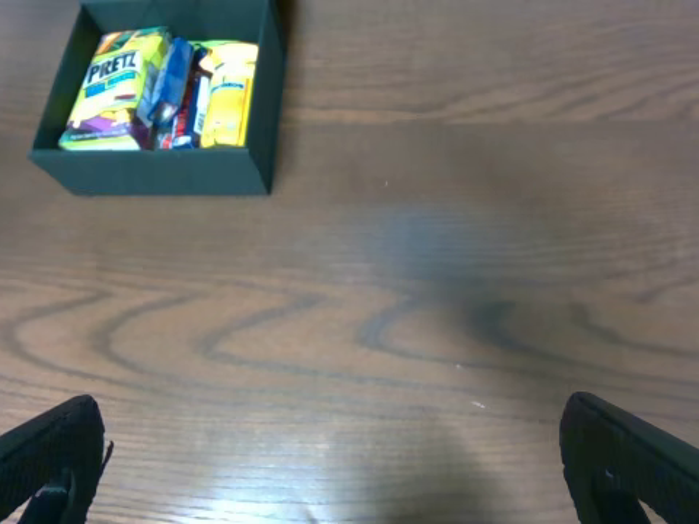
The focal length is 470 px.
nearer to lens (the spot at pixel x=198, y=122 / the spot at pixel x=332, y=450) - The spot at pixel x=332, y=450.
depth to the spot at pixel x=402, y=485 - 35.1 centimeters.
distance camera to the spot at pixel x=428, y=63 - 49.5 centimeters.
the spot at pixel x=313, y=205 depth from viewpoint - 44.1 centimeters.
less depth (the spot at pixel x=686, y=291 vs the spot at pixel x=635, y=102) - The spot at pixel x=686, y=291.
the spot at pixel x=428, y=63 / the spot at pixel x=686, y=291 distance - 31.6 centimeters.
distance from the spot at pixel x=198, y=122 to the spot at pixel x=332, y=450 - 31.0 centimeters.
